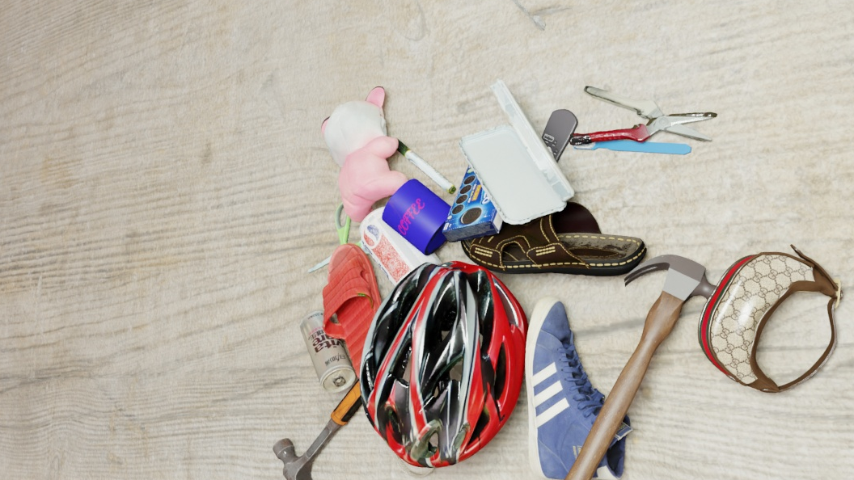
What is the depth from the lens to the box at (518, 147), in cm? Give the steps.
Edges: (492, 85), (565, 206)
Physical size parallel to the image plane ~ 19.4 cm
Apparent size = sqrt((565 - 492)**2 + (206 - 85)**2) = 141 px
Focal length ~ 740 px
Depth = focal length * physical size / apparent size = 740 * 19.4 / 141 = 101.8 cm
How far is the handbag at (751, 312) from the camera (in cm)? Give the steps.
Edges: (772, 251), (772, 392)
Physical size parallel to the image plane ~ 16.1 cm
Apparent size = 392 - 251 = 141 px
Depth = focal length * physical size / apparent size = 740 * 16.1 / 141 = 84.5 cm
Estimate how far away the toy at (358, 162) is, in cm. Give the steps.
Edges: (339, 105), (370, 210)
Physical size parallel to the image plane ~ 17.7 cm
Apparent size = sqrt((370 - 339)**2 + (210 - 105)**2) = 109 px
Depth = focal length * physical size / apparent size = 740 * 17.7 / 109 = 120.2 cm
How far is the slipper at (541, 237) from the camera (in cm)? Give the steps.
Edges: (461, 242), (645, 246)
Physical size parallel to the image plane ~ 24.7 cm
Apparent size = sqrt((645 - 461)**2 + (246 - 242)**2) = 184 px
Depth = focal length * physical size / apparent size = 740 * 24.7 / 184 = 99.3 cm
